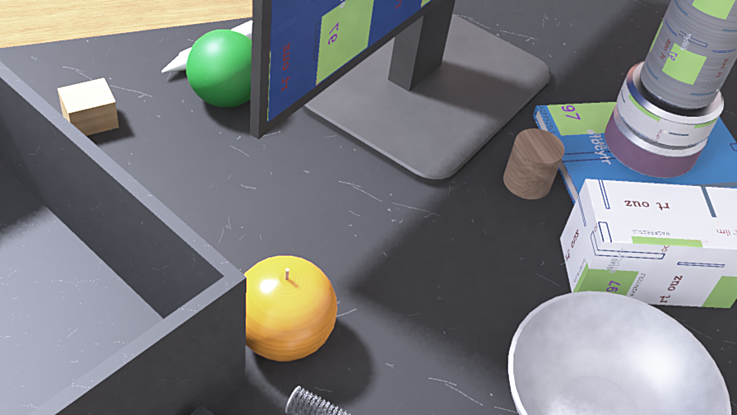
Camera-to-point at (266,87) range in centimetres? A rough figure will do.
59 cm
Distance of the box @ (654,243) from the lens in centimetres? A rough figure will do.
65 cm
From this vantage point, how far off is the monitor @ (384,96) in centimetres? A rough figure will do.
82 cm
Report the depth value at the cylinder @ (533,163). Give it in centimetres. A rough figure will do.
73 cm
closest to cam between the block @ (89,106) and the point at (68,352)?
The point at (68,352)
